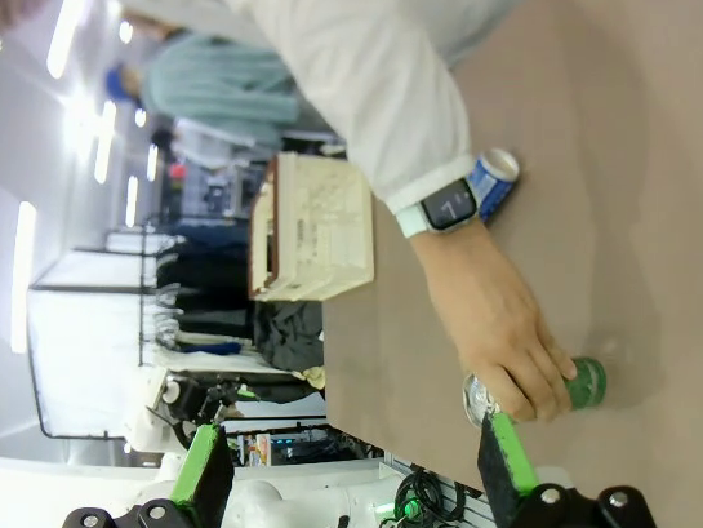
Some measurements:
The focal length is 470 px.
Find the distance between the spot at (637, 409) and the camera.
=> Its depth is about 333 mm.
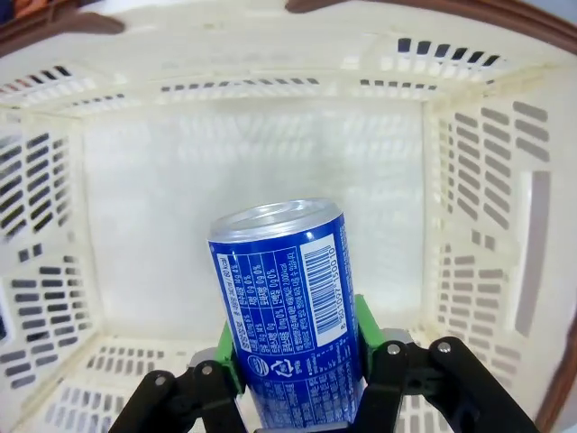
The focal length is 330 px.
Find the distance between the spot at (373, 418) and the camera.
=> Its depth is about 76 mm.
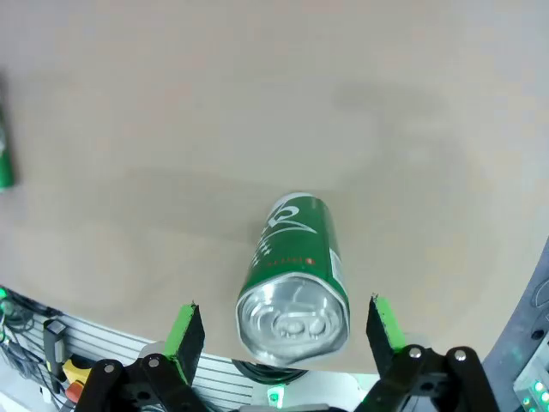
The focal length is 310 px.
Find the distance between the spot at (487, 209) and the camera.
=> Its depth is about 225 mm.
